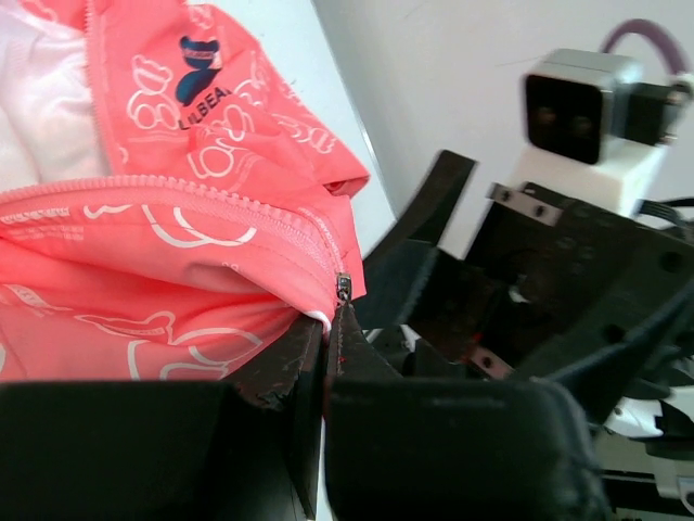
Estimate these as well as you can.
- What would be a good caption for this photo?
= A robot gripper holds a coral-pink zip-up garment near its zipper while another robot arm waits nearby.
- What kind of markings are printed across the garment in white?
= White cartoon-like line drawings
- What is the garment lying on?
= It is lying on a flat white surface.
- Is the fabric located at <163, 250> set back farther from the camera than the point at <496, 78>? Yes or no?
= No.
